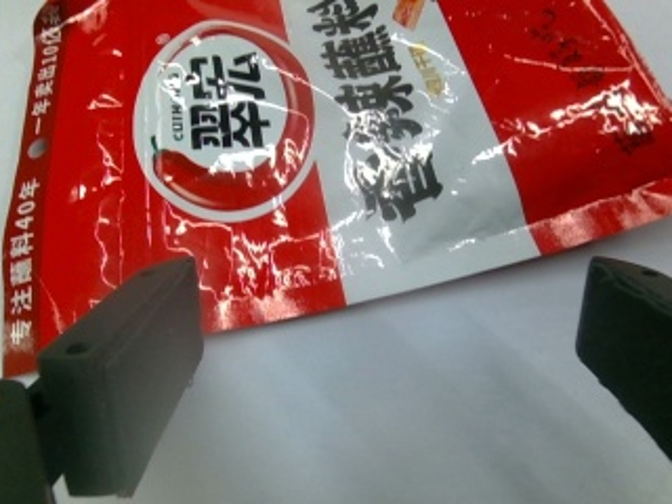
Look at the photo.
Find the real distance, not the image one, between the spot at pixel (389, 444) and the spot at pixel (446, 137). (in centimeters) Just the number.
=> 9.4
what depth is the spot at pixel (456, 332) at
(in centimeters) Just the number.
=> 13.5
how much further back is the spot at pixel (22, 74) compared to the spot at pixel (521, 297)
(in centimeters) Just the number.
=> 5.1
